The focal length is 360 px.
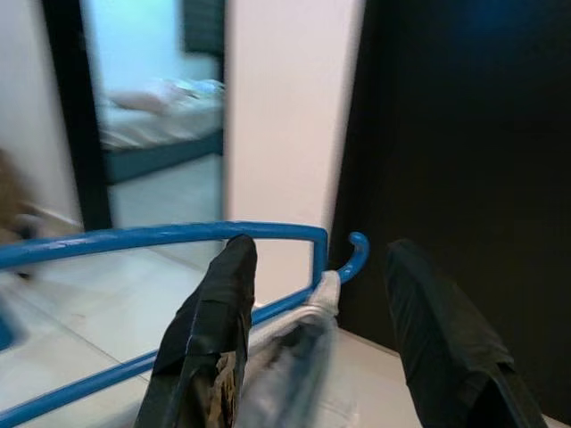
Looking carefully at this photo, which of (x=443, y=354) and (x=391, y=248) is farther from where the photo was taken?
(x=391, y=248)

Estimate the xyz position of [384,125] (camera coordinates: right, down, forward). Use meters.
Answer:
(0.229, -0.199, 0.849)

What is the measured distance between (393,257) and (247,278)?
38 mm

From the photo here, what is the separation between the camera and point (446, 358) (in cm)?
6.5

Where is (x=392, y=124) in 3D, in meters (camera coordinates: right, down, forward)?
(0.246, -0.199, 0.842)

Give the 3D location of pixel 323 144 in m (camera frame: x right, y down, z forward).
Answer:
(0.094, -0.168, 0.923)

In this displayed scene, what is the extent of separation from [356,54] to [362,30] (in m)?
0.05

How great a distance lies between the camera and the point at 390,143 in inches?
33.65

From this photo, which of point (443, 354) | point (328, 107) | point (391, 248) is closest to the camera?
point (443, 354)

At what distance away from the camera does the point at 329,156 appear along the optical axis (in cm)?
92.3

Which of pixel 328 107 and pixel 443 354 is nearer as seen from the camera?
pixel 443 354

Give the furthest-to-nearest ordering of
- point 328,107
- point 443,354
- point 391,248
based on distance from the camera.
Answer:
point 328,107 > point 391,248 > point 443,354

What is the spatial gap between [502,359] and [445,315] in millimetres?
11

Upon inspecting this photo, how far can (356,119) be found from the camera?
0.86 meters

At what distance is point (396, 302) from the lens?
8.7 cm

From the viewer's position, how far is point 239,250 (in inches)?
3.66

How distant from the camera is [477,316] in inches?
2.72

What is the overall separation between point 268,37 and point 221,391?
0.93 meters

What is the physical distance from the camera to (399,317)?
0.09 meters

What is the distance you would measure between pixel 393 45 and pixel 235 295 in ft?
2.76

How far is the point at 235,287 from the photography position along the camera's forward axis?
0.252 feet
